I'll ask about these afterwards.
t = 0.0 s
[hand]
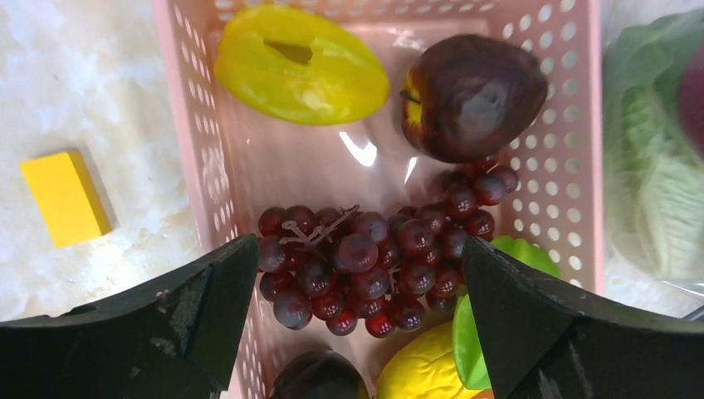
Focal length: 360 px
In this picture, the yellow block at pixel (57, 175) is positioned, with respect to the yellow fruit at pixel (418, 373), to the left.
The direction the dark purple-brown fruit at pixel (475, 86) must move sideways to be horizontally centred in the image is left.
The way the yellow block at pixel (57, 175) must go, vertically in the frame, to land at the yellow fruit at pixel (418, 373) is down.
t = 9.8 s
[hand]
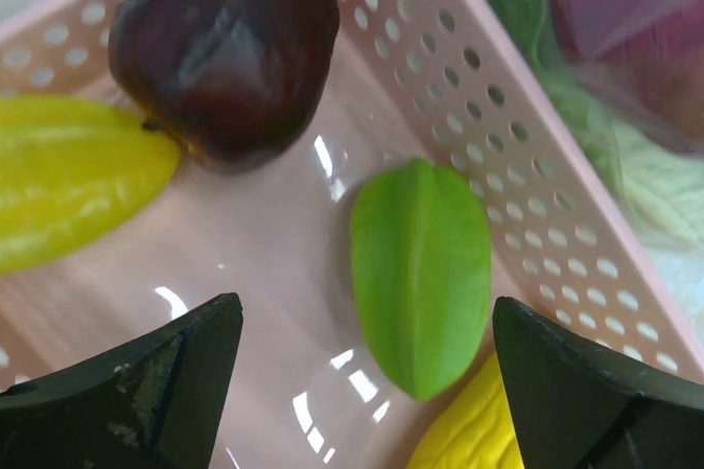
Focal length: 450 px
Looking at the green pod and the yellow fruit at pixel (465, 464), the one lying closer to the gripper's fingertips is the green pod.
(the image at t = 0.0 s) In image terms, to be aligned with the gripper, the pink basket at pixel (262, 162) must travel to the right.
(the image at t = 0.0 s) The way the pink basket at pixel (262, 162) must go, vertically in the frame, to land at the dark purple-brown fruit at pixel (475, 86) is up.
